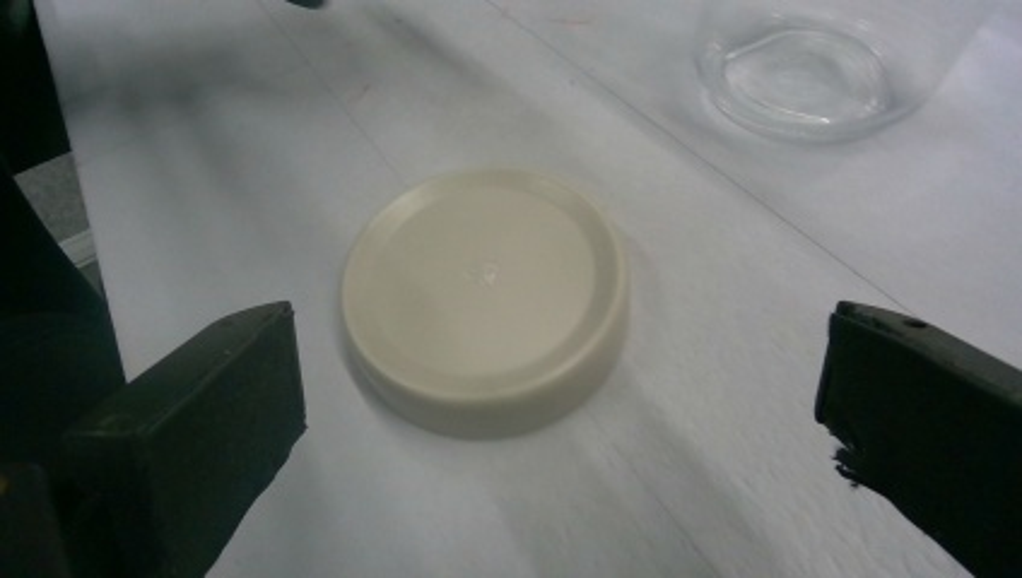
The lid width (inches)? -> 3.1 in
